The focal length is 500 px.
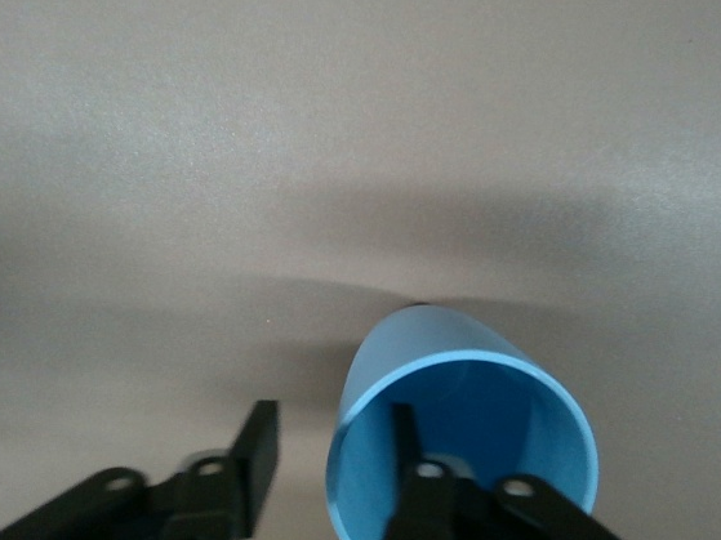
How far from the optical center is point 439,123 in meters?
0.218

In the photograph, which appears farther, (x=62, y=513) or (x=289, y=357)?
(x=289, y=357)

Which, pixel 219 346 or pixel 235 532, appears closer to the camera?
pixel 235 532

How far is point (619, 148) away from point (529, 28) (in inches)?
2.62

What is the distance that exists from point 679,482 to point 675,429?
29 millimetres

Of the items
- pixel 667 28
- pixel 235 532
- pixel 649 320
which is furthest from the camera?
pixel 649 320

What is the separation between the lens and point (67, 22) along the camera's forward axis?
210 mm

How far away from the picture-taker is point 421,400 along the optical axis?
0.238m

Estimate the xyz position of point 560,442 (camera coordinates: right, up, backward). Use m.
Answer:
(0.063, -0.055, -0.158)

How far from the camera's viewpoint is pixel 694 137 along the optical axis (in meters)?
0.220

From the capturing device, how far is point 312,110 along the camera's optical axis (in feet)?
0.712

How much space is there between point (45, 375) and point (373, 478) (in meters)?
0.168

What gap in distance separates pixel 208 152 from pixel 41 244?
0.088 metres

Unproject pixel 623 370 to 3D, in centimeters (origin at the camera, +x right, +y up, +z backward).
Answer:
(12.6, -4.8, -23.8)

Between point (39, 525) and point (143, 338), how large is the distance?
14.4cm

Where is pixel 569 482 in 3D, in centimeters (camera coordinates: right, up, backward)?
(6.2, -6.3, -14.9)

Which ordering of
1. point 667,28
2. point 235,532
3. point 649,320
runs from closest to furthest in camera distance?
point 235,532 → point 667,28 → point 649,320

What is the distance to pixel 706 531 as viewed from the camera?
25.3cm

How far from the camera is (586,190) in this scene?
223mm

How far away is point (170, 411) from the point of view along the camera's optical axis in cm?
24.0

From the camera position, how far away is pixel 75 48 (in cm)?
21.2

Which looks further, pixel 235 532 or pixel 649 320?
pixel 649 320

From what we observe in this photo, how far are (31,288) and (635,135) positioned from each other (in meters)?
0.283
